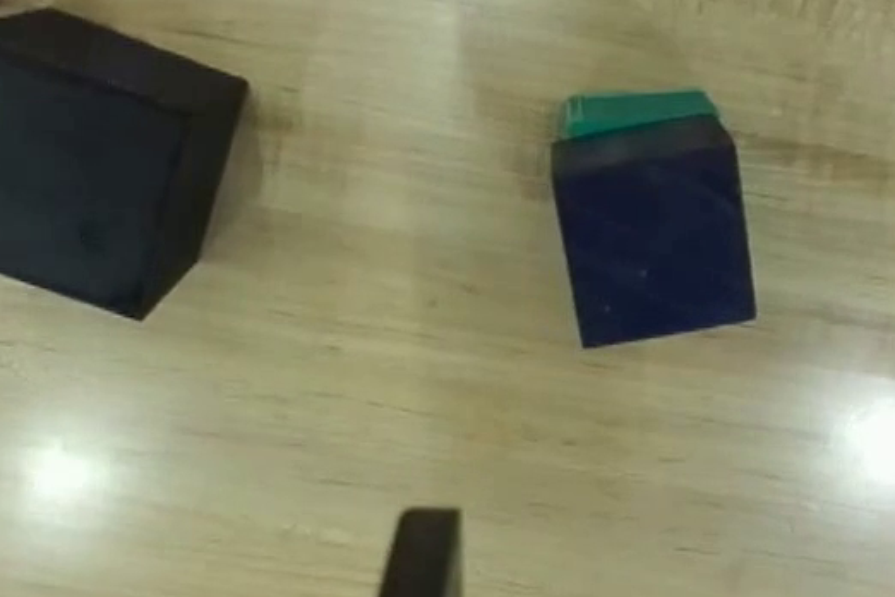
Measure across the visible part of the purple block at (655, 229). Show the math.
Actual span ~ 4.8 cm
Endpoints: (564, 245), (743, 215)
Span in pixels = sqrt((743 - 564)**2 + (245 - 215)**2) = 181 px
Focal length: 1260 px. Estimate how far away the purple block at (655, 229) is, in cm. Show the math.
Depth = focal length * actual span / span in pixels = 1260 * 4.8 / 181 = 33.4 cm
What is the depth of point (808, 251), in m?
0.438
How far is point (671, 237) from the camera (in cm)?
33.4
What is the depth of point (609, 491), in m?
0.471
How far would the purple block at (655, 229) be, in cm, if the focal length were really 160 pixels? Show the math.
Depth = focal length * actual span / span in pixels = 160 * 4.8 / 181 = 4.2 cm
